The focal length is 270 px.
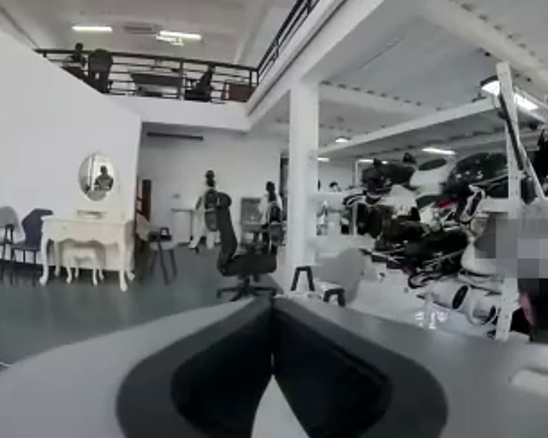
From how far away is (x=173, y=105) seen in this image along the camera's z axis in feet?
14.806

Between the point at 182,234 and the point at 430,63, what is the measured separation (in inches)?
208.56

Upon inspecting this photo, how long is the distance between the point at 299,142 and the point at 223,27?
6367 millimetres

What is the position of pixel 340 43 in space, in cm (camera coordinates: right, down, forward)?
(56.0, -141.7, 189.4)

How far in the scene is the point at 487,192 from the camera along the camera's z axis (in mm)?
1059

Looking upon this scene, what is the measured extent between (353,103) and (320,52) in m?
1.493

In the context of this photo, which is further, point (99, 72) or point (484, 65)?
point (99, 72)

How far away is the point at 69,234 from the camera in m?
2.701

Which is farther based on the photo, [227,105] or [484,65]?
[227,105]

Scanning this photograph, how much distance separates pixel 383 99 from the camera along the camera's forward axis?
3.613 metres

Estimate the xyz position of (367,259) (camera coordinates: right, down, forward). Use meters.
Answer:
(0.640, 0.289, 1.846)

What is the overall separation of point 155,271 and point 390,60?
4.090 metres

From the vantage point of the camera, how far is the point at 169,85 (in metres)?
4.745

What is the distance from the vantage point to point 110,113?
3.031m

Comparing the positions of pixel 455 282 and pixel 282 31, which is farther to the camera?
pixel 282 31

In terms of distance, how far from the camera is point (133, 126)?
3.171m

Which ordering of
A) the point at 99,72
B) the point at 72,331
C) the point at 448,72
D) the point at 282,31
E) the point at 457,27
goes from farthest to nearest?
the point at 99,72 > the point at 282,31 > the point at 448,72 > the point at 72,331 > the point at 457,27

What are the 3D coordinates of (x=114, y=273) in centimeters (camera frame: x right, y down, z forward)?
(-213.8, 80.2, 340.0)

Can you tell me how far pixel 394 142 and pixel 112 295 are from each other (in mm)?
3172

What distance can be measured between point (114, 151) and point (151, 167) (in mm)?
2256

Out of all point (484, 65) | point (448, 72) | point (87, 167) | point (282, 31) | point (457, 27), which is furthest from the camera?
point (282, 31)

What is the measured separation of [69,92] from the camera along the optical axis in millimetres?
2769

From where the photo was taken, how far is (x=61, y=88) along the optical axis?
107.24 inches
